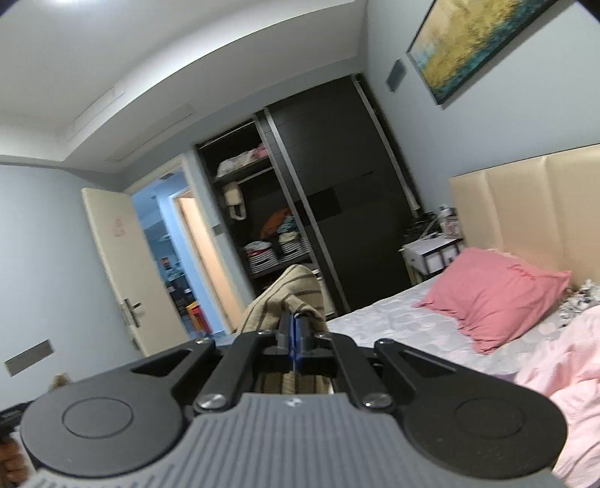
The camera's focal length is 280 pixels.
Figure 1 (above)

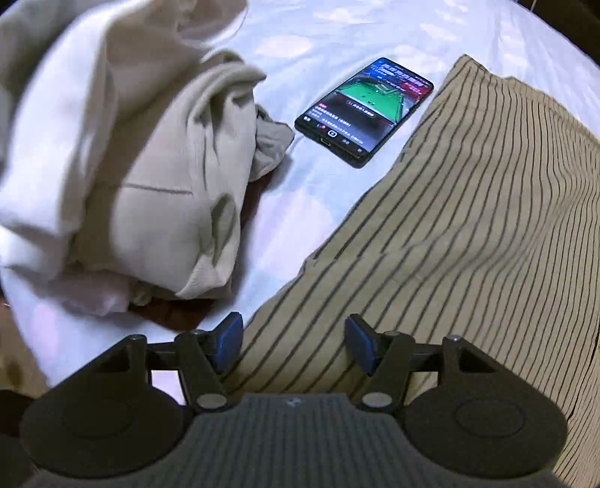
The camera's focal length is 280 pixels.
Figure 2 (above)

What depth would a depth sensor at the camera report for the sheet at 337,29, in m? 0.36 m
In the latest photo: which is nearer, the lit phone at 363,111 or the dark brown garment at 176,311 The dark brown garment
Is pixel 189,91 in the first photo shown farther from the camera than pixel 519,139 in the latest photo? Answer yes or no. Yes
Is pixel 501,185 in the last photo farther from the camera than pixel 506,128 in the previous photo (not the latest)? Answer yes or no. No
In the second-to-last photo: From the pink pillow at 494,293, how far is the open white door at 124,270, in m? 2.57 m
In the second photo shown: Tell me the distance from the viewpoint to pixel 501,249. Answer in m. 0.19 m
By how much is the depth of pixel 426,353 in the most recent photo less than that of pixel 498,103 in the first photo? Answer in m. 0.75 m
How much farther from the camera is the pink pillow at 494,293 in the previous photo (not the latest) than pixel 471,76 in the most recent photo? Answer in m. 0.56 m
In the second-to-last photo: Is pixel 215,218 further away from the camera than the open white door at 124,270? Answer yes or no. Yes
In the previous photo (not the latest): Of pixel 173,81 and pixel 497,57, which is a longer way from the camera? Pixel 173,81
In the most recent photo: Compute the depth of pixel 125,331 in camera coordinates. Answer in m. 0.20 m
